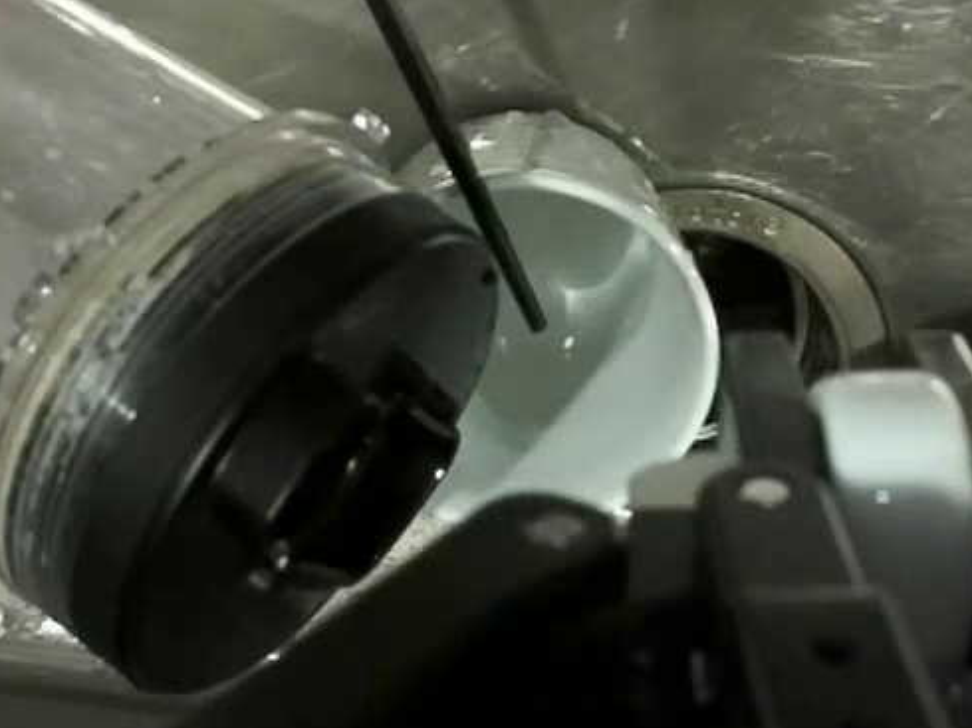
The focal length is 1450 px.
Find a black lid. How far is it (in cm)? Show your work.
Pixel: (312, 344)
Endpoints: (105, 659), (432, 202)
Size in pixels = √((432 − 105)² + (659 − 202)²) = 562 px
True size ≈ 9.1 cm
Depth = focal length × true size / size in pixels = 1450 × 9.1 / 562 = 23.5 cm
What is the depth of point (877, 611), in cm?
10.2
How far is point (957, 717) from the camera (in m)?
0.133
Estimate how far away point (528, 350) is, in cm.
37.8
